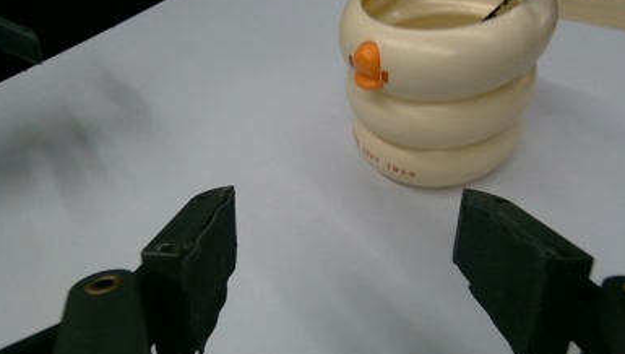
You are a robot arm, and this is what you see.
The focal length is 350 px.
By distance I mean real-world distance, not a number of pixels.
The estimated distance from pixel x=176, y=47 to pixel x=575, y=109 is 398 millimeters.
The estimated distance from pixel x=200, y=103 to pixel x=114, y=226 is 136 millimeters.
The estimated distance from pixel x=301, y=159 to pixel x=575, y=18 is 300 millimeters.
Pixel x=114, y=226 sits 255 millimeters from the camera.
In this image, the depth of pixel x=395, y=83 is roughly 163 millimeters.
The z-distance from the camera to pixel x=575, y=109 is 236 millimeters.
